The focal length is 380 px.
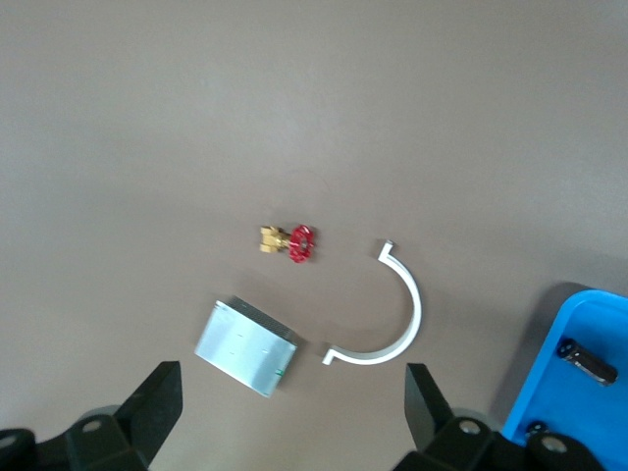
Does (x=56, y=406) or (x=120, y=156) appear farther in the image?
(x=56, y=406)

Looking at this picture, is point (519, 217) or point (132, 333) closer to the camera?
point (519, 217)

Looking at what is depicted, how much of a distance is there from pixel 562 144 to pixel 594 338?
0.816ft

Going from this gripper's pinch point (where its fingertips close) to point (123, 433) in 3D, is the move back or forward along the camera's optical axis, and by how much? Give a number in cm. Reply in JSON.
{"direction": "back", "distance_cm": 6.0}

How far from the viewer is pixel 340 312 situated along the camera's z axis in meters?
0.552

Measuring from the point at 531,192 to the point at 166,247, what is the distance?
52.5 centimetres

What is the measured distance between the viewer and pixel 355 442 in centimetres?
57.9

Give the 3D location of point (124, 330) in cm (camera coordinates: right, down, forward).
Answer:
(-32.6, 15.3, 63.8)

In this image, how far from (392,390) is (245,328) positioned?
9.16 inches

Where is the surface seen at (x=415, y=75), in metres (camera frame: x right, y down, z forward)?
(0.125, -0.209, 0.479)

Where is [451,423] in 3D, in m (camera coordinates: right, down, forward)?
(0.038, 0.052, 0.107)

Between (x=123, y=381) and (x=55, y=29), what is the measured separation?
575mm

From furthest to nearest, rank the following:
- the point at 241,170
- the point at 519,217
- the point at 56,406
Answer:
1. the point at 56,406
2. the point at 241,170
3. the point at 519,217

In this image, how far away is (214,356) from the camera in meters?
0.566

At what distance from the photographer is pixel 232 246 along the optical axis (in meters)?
0.572

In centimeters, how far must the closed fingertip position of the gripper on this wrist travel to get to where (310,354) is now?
42.3

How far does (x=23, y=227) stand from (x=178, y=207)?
30.2 cm

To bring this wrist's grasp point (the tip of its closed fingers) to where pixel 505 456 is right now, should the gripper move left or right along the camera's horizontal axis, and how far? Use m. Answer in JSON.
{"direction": "right", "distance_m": 0.060}

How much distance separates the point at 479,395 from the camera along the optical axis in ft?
1.731

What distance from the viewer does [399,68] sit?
0.482 metres

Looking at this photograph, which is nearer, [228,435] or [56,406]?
[228,435]

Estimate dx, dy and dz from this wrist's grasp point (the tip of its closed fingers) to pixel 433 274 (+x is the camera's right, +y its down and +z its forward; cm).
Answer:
(16.8, -1.5, 35.1)

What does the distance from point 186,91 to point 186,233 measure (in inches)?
8.17

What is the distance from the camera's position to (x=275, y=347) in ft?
1.776

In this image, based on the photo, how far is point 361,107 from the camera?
0.500 meters

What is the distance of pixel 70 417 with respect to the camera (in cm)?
69.5

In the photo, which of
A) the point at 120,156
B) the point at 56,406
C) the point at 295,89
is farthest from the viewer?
the point at 56,406
